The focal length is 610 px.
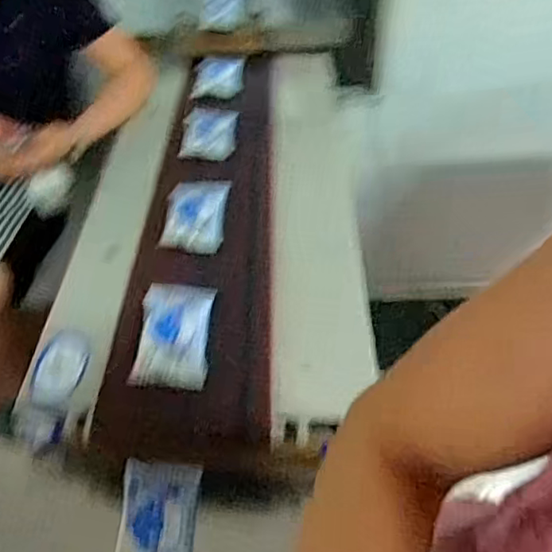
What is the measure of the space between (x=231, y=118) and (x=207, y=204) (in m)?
0.241

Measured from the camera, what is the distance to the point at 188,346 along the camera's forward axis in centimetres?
72.7

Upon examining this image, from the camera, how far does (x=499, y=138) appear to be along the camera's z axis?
1.677 m

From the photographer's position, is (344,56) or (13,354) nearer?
(13,354)

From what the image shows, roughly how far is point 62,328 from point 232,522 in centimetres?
31.7

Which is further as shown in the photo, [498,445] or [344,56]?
[344,56]

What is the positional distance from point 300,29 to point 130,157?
463 millimetres

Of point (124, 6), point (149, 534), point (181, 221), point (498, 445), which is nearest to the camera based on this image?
point (498, 445)

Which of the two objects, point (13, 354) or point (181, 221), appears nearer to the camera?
point (181, 221)

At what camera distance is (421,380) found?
0.363 m

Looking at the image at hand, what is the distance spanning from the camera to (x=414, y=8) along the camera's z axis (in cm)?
131.7

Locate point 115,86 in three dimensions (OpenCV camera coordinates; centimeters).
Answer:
(-32.2, -38.2, 118.5)

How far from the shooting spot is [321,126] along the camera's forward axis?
153.3 centimetres

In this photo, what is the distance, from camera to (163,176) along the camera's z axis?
1049 mm

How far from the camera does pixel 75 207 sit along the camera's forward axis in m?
1.170

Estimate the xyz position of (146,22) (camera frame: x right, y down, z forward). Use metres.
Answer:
(-0.284, -0.558, 1.295)

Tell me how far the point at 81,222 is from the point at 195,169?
0.290 meters

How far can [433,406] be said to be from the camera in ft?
1.165

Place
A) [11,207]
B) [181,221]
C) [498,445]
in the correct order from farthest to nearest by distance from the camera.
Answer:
[11,207] → [181,221] → [498,445]

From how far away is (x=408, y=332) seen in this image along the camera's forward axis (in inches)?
45.43

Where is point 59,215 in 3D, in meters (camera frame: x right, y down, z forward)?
(-0.430, -0.120, 1.166)

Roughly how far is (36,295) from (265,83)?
70.7 cm

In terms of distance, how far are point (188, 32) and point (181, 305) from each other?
78.4 cm
